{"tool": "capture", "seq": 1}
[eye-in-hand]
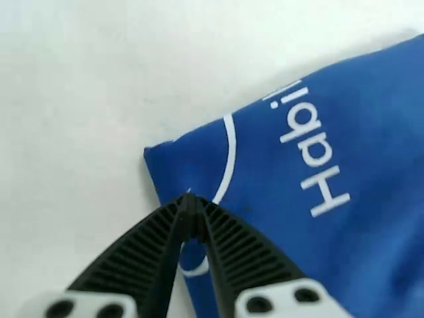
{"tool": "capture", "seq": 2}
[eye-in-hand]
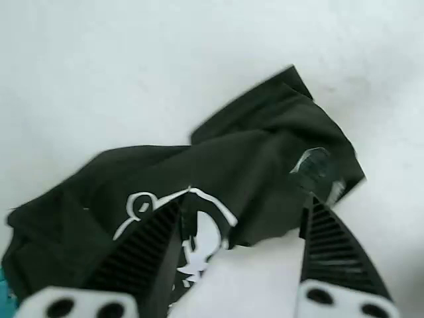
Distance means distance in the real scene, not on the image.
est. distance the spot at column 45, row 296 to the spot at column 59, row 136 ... 25.3 centimeters
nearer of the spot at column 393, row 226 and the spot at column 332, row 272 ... The spot at column 332, row 272
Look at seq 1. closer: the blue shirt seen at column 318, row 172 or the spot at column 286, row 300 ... The spot at column 286, row 300
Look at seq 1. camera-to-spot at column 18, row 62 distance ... 14.2 centimeters
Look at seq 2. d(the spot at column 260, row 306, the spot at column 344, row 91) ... 20.9 centimeters
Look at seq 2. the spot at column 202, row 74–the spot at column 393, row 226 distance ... 21.3 centimeters
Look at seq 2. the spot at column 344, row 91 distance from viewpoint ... 25.4 centimeters
